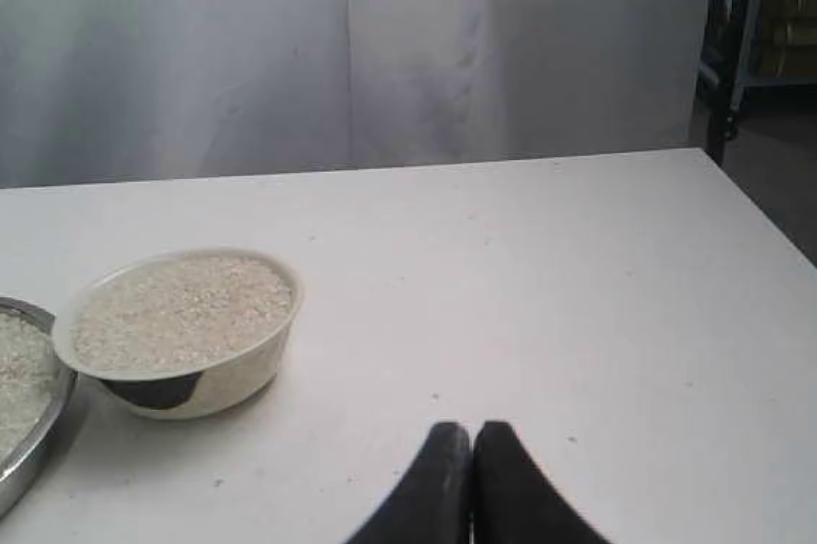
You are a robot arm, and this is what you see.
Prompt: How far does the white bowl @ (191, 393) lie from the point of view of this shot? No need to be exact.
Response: 36cm or so.

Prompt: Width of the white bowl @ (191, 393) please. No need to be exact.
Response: Probably around 12cm.

